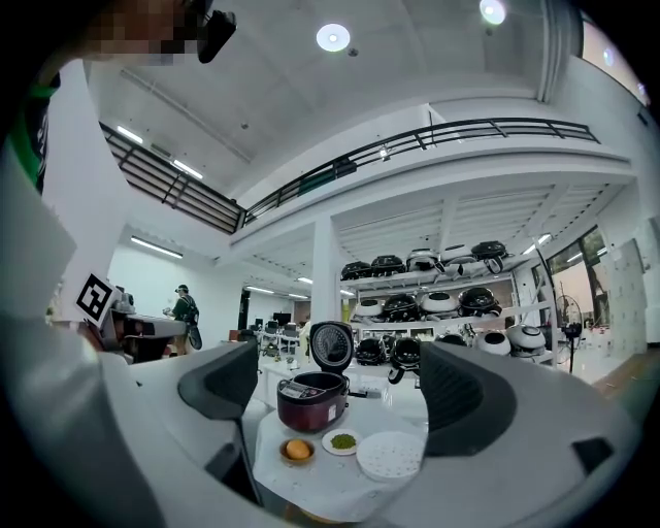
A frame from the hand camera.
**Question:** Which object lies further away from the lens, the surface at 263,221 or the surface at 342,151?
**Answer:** surface at 342,151

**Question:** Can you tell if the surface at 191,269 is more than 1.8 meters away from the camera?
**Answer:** Yes

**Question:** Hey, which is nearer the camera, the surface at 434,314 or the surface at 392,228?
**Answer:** surface at 434,314

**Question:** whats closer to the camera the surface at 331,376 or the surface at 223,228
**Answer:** surface at 331,376

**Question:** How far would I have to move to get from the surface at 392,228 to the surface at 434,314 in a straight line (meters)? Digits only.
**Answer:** 1.73

